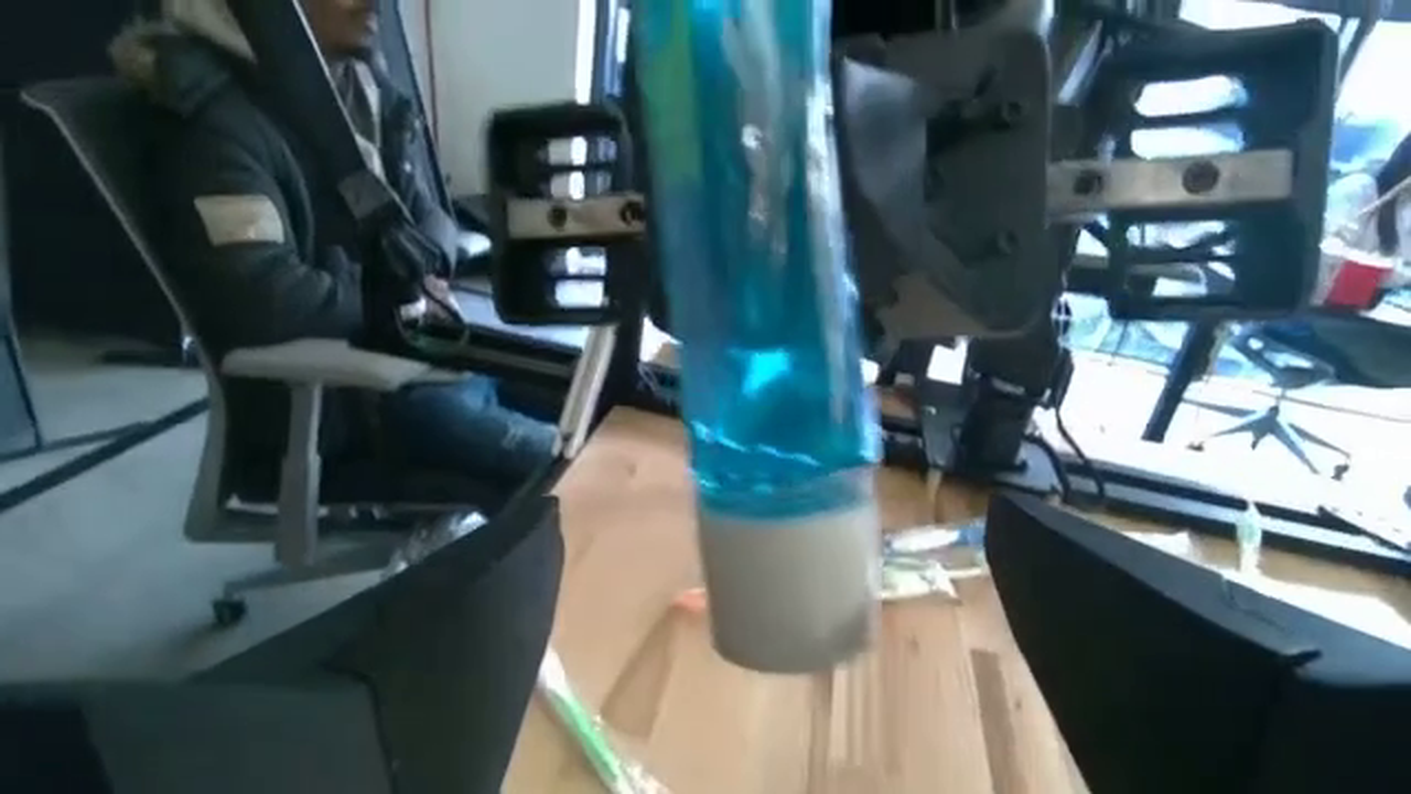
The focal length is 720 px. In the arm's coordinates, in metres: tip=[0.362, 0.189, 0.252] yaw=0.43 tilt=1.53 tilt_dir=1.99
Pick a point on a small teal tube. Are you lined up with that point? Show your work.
Small teal tube: pixel (733, 54)
Where the gripper would land if it went straight down: (788, 517)
Offset right in the image ≈ -0.016 m
Offset up in the image ≈ -0.002 m
Image right, in the arm's axes = (cos(yaw), sin(yaw)) = (cos(0.43), sin(0.43)) = (0.909, 0.417)
Image up, in the arm's axes = (-sin(yaw), cos(yaw)) = (-0.417, 0.909)
Move = offset right × image right + offset up × image up = -0.016 × (0.909, 0.417) + (-0.002) × (-0.417, 0.909) = (-0.014, -0.008) m
Goal = tip + move = (0.362, 0.189) + (-0.014, -0.008) = (0.348, 0.181) m
Length of the move = √((-0.014)² + (-0.008)²) = 0.016 m
Lined up (within 0.02 m)? 0.016 < 0.02, so yes
